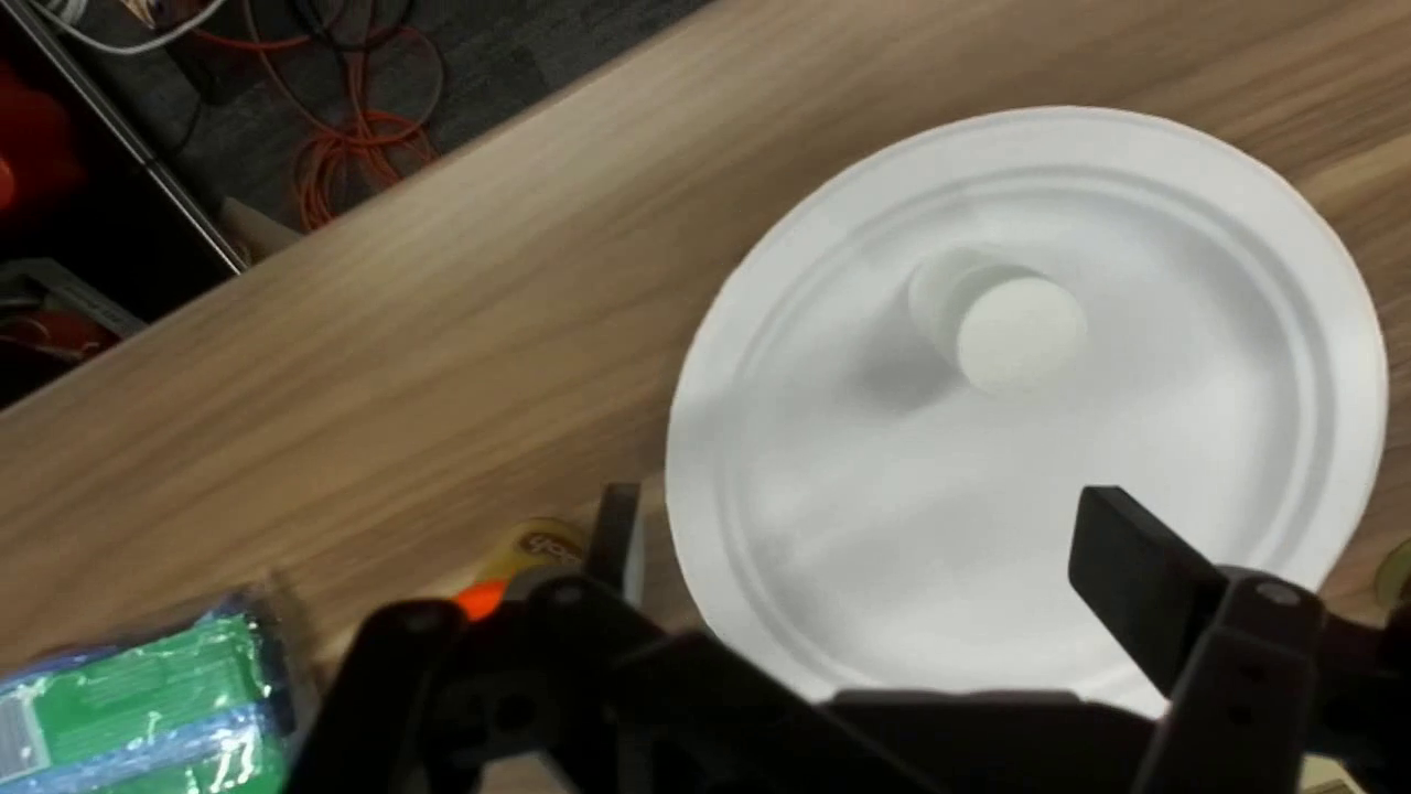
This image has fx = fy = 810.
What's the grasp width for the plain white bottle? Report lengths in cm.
Looks like 3.0 cm.
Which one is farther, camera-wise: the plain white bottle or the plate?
Looks like the plate.
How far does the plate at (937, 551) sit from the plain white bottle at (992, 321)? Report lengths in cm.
11.1 cm
